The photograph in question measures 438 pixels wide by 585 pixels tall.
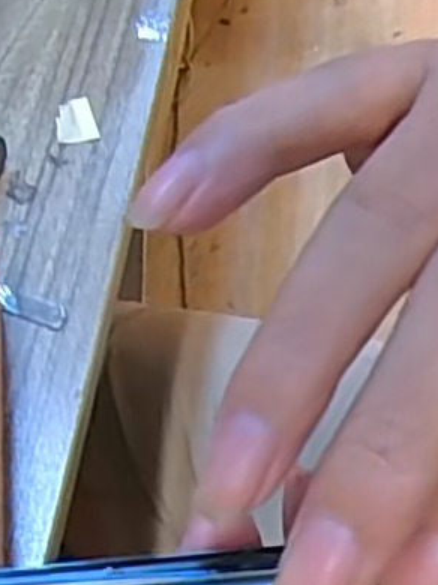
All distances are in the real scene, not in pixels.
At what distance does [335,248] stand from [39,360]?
5.40 inches

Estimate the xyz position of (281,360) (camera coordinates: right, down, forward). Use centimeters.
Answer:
(1.0, 1.1, 15.4)

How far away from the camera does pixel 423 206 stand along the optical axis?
15.6 cm

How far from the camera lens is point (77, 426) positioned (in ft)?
0.848

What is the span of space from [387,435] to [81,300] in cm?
14.6

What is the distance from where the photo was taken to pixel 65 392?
0.264m

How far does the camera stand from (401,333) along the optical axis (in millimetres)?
150

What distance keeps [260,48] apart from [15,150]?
1.301 meters

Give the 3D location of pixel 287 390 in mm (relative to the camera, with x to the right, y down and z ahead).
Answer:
(11, 16, 154)

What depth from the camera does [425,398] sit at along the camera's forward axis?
0.150 metres

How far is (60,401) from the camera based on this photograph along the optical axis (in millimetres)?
263

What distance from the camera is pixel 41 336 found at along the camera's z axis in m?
0.275

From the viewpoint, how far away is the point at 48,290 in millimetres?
284

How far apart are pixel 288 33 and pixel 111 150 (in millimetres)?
1327

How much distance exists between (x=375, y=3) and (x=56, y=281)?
4.830ft

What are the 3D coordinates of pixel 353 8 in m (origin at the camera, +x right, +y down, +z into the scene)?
(0.220, -0.466, 1.624)

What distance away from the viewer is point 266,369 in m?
0.155
